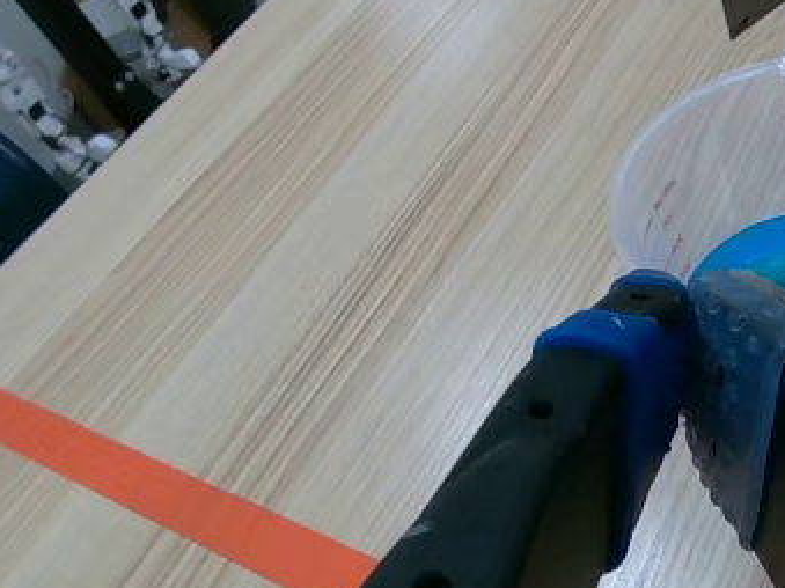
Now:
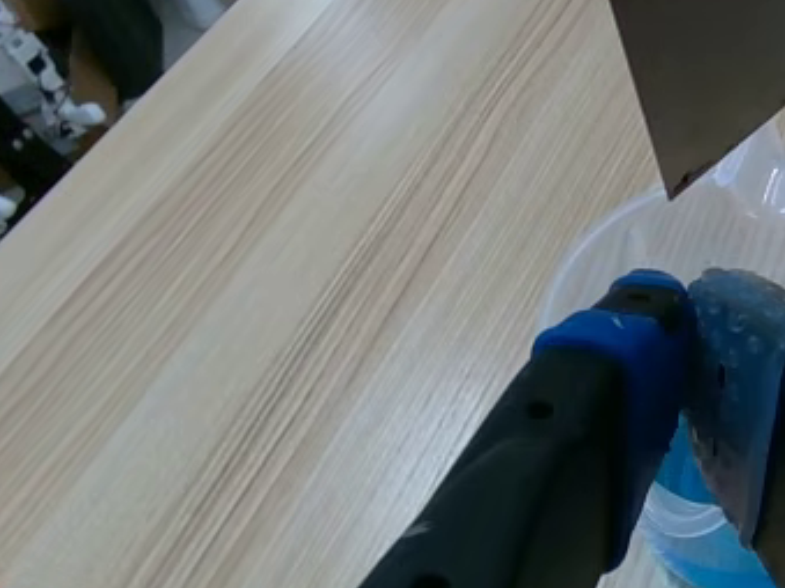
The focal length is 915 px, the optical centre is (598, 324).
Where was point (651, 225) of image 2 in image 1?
[719, 109]
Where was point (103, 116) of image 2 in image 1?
[197, 61]
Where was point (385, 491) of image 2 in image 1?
[464, 365]
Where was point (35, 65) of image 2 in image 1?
[138, 11]
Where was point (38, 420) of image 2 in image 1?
[154, 299]
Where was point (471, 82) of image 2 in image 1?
[555, 6]
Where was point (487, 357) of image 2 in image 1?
[562, 251]
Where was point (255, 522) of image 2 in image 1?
[347, 389]
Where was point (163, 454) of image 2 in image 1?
[265, 331]
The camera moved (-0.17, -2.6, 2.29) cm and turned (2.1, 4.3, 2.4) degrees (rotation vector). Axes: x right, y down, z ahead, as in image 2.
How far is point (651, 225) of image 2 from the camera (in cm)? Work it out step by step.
Same point in image 1: (719, 109)
Lens distortion: small
With the camera's turn undone = (719, 109) rotated by (-2.1, -4.3, -2.4) degrees = (641, 142)
Shift in y = 142 − 225 = -83 px
Pixels from centre = 142 − 324 = -182 px
Depth = (focal length × move down − pixels from centre × move ahead) / shift = (915 × (-2.6) − (-182) × 2.29) / (-83) = (-2379 − (-416.78)) / (-83) = -1962.22 / (-83) = 23.6 cm
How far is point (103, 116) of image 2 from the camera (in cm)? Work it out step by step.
Same point in image 1: (197, 61)
Lens distortion: small
With the camera's turn undone = (197, 61) rotated by (-2.1, -4.3, -2.4) degrees = (106, 107)
Shift in y = 107 − 116 = -9 px, too small to triangulate
Depth ≈ 188.2 cm
